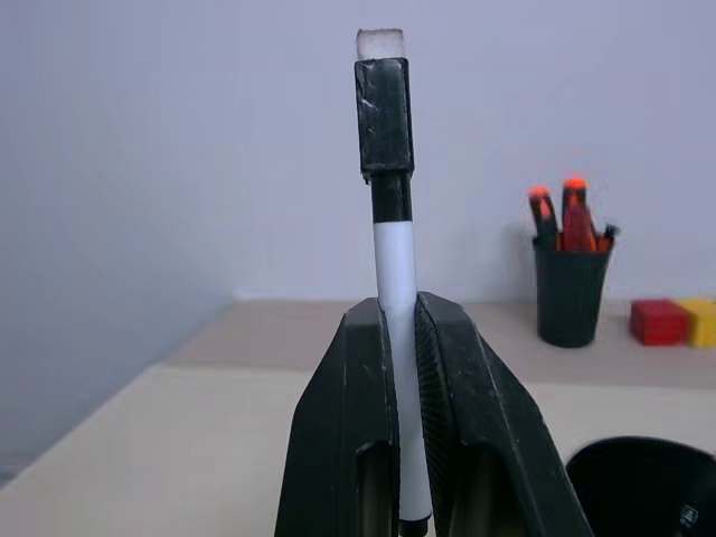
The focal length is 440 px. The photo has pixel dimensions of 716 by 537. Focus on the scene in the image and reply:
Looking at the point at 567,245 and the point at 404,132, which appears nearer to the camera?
the point at 404,132

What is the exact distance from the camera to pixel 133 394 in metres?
0.468

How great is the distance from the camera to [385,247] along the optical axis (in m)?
0.096

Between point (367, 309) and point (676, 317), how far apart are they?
495 millimetres

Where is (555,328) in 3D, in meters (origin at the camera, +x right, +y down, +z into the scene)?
(0.216, 0.063, 0.483)

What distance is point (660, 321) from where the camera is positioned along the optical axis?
18.18 inches

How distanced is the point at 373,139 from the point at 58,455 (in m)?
0.431

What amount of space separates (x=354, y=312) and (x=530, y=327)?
48.7 cm

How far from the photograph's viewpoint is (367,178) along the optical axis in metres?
0.098

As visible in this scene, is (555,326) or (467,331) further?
(555,326)

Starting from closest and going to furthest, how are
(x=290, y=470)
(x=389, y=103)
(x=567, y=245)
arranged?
(x=290, y=470), (x=389, y=103), (x=567, y=245)

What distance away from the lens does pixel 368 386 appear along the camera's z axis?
0.215ft

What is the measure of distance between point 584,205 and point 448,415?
17.76 inches

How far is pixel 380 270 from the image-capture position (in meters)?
0.097

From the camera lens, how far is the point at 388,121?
0.095m

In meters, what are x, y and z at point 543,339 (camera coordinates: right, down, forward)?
(0.210, 0.078, 0.500)

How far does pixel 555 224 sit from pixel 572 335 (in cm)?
12.2

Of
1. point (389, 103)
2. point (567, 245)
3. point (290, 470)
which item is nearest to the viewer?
point (290, 470)

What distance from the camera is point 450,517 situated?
0.064 m

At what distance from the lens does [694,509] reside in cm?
19.2

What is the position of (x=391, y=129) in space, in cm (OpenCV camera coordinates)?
(0.7, -3.0, 9.5)

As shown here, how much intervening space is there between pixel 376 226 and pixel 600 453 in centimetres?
17.3

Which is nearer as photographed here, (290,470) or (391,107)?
(290,470)
